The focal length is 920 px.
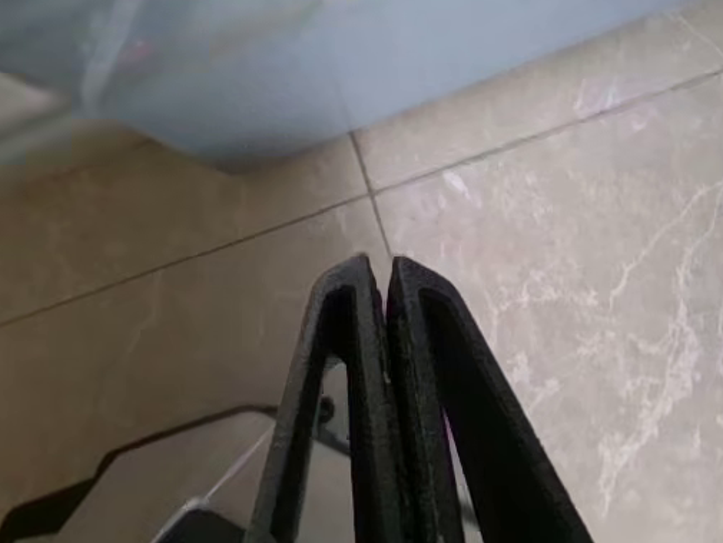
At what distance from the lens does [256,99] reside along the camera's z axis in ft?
2.676

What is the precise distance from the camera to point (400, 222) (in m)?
1.055

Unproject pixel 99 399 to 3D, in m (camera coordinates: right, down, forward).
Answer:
(-0.321, 0.156, 1.102)

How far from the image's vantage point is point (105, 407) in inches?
43.32

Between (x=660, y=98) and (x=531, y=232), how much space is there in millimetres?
196

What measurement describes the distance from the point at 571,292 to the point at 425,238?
16.9cm

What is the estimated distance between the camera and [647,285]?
1.007 meters

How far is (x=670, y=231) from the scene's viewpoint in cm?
100.7

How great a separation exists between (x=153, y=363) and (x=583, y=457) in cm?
50.5

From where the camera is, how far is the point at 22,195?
1134 mm

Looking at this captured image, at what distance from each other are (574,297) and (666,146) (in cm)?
18.7

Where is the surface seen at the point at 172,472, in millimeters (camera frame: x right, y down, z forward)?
(-178, 188, 847)

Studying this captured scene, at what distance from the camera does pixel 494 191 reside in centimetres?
104.0

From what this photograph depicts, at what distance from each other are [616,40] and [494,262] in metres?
0.272

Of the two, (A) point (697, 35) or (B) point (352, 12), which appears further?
(A) point (697, 35)

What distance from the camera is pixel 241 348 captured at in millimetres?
1076

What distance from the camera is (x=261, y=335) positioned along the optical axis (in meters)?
1.073

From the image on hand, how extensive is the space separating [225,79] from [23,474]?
24.97 inches

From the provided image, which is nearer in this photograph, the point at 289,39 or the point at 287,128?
the point at 289,39

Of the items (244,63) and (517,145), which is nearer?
(244,63)

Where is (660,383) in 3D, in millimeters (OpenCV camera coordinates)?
(316, 120, 997)
